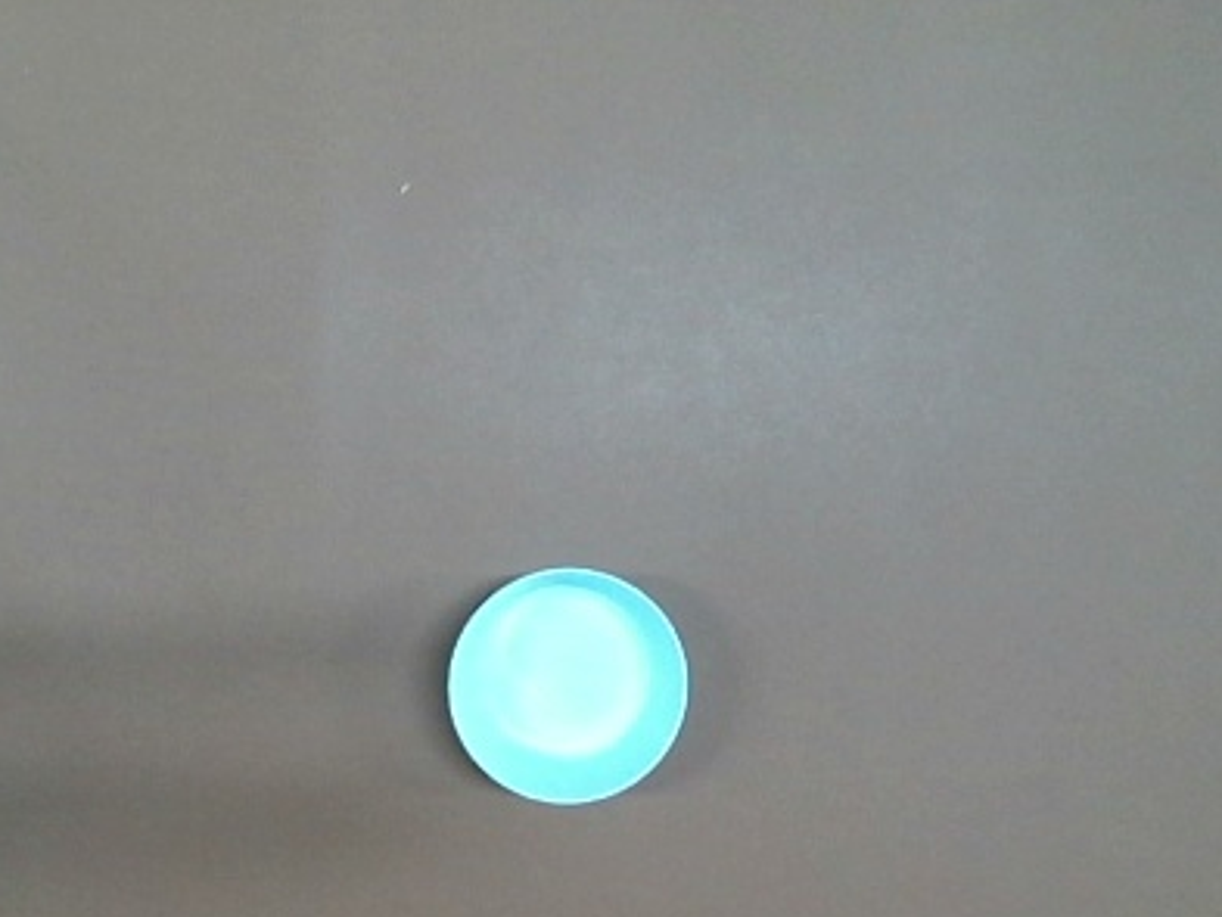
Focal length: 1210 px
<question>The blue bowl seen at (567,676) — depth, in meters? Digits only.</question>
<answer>0.630</answer>
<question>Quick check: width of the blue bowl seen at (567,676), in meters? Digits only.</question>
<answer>0.120</answer>
